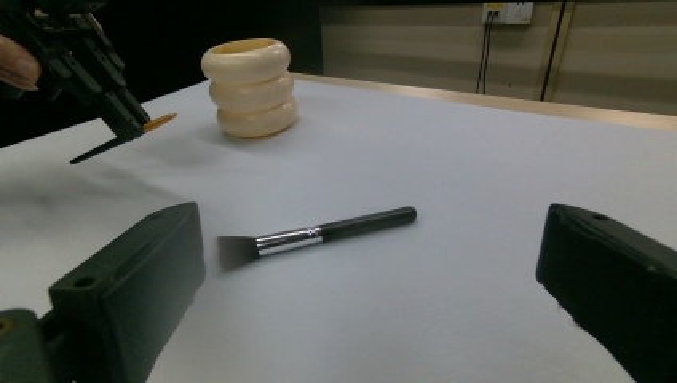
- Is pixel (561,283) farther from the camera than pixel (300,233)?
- no
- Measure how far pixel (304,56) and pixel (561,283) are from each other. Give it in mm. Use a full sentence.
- The Euclidean distance from pixel (304,56) to pixel (561,283) measures 1524 millimeters.
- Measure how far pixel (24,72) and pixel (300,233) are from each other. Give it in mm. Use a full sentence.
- From pixel (24,72) to pixel (300,233) it is 237 millimeters.
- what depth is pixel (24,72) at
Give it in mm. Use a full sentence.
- Along the camera's viewing axis, pixel (24,72) is 255 millimeters out.
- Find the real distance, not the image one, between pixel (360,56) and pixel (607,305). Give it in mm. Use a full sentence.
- The distance from pixel (360,56) to pixel (607,305) is 1770 millimeters.
